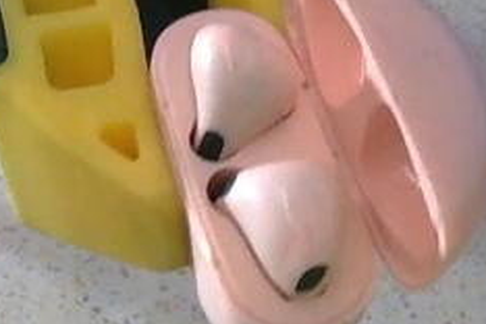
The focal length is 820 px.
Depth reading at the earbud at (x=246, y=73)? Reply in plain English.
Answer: Roughly 10.7 centimetres.
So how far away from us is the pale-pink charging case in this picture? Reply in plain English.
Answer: Looks like 10.1 centimetres.
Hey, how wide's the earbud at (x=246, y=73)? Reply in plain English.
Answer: roughly 1.4 centimetres
